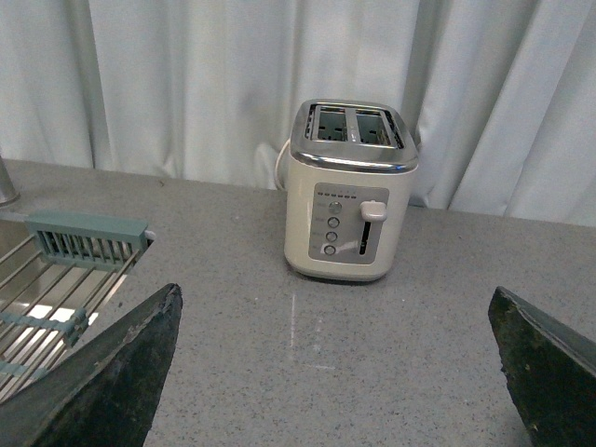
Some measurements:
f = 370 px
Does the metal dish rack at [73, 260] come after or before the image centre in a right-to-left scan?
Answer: after
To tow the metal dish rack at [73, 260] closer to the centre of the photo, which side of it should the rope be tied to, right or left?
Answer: right
